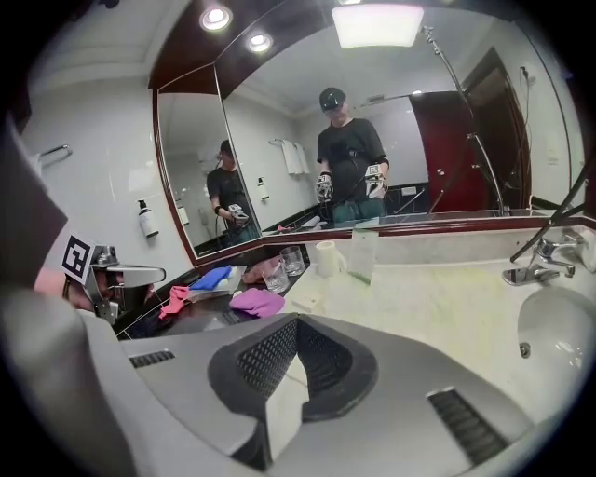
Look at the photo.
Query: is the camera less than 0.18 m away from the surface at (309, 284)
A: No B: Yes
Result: A
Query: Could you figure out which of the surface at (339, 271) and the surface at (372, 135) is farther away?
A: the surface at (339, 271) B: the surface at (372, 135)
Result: B
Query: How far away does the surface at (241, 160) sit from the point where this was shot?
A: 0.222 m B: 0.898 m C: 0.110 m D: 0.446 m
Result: B
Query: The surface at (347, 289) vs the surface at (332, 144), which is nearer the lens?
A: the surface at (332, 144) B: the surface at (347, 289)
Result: B
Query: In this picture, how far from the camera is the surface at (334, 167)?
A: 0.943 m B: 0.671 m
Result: A
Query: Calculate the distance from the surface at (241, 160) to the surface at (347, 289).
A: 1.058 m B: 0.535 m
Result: A
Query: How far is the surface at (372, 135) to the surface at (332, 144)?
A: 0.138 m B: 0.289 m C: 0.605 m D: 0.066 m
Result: B
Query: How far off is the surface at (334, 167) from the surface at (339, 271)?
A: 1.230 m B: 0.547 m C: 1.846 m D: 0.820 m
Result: D
